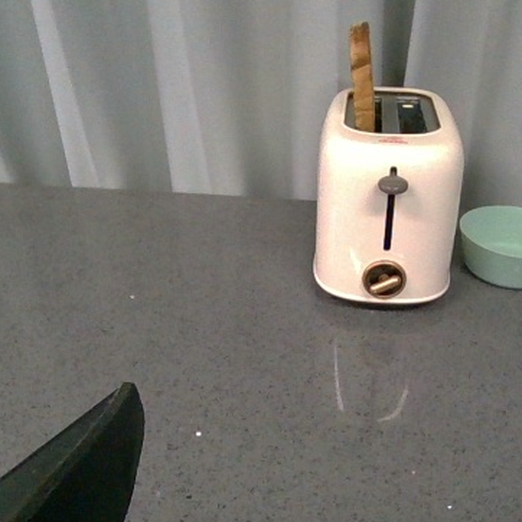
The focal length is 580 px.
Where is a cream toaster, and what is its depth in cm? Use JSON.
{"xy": [388, 202], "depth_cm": 48.3}
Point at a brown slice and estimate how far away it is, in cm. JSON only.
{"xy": [359, 39], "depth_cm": 51.7}
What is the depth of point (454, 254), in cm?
65.3
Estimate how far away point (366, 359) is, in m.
0.498
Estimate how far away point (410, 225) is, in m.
0.498
